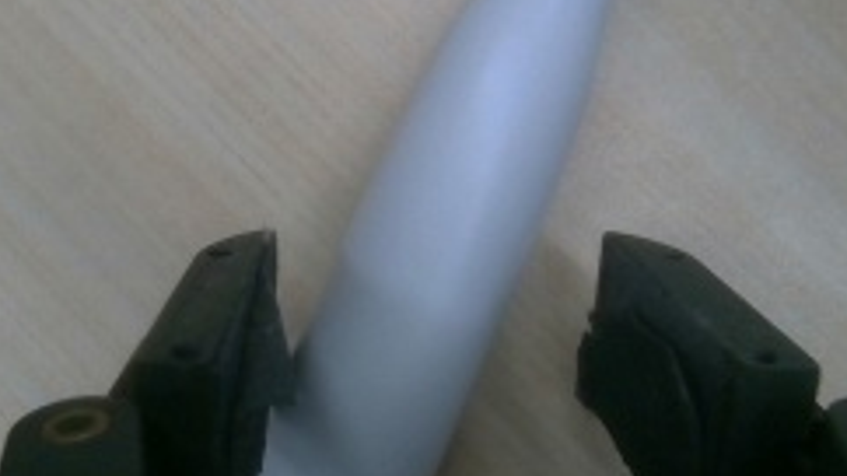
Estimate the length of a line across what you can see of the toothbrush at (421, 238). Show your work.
Actual size: about 2.5 cm
Endpoints: (357, 210), (513, 279)
Apparent size = sqrt((513 - 357)^2 + (279 - 210)^2) = 171 px
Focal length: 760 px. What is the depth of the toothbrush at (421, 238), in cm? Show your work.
Depth = focal length * actual size / apparent size = 760 * 2.5 / 171 = 11.1 cm
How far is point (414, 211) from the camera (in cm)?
11.0
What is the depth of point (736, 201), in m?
0.119
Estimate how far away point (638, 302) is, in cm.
8.5
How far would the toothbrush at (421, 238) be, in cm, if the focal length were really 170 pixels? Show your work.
Depth = focal length * actual size / apparent size = 170 * 2.5 / 171 = 2.5 cm
